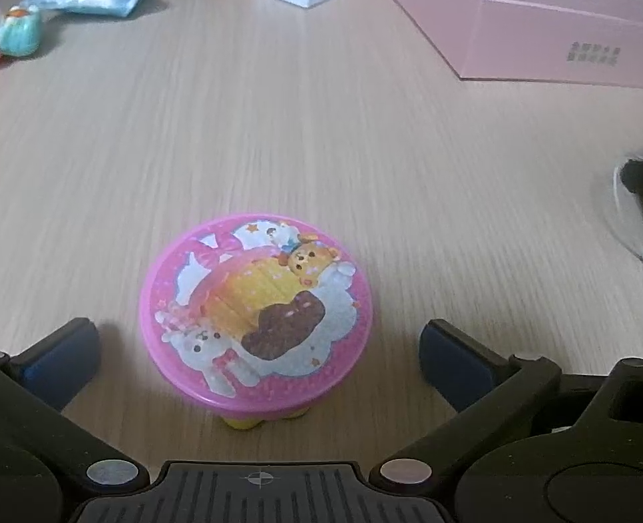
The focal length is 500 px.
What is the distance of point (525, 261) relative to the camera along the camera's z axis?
0.603 feet

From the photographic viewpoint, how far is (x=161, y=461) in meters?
0.128

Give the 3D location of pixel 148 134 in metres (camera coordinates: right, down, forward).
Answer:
(-0.077, -0.056, 0.207)

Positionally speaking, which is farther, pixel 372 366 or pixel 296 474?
pixel 372 366

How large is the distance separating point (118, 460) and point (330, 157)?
0.541 feet

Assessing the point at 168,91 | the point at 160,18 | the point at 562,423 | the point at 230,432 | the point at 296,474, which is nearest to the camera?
the point at 296,474

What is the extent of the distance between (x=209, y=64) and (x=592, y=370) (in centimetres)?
23.1

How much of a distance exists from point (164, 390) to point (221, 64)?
0.585 ft

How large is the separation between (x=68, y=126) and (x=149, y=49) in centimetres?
7.7

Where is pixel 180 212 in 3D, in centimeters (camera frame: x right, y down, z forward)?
(-5.3, -1.8, 18.2)

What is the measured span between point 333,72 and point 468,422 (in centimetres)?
21.3

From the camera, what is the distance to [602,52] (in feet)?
0.854

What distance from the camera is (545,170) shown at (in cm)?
21.9

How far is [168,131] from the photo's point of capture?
0.209m

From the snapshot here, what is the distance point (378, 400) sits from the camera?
147mm

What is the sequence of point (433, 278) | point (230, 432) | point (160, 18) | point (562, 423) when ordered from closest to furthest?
point (562, 423), point (230, 432), point (433, 278), point (160, 18)

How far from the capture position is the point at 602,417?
72 mm

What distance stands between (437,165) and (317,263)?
0.119 meters

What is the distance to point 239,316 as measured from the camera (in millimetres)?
106

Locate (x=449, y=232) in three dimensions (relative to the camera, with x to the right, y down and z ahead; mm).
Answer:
(50, -10, 189)

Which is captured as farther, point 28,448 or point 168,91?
point 168,91

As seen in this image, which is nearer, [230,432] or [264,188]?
[230,432]

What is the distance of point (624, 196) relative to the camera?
215mm
